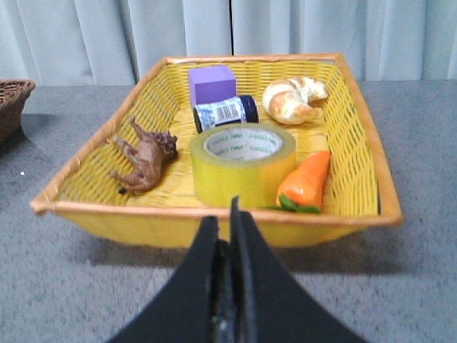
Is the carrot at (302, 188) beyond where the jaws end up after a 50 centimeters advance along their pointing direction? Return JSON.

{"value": false}

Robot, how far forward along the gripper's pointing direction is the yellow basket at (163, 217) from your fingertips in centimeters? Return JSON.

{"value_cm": 18.9}

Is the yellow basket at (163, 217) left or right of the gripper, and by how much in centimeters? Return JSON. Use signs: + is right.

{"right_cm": -4.9}

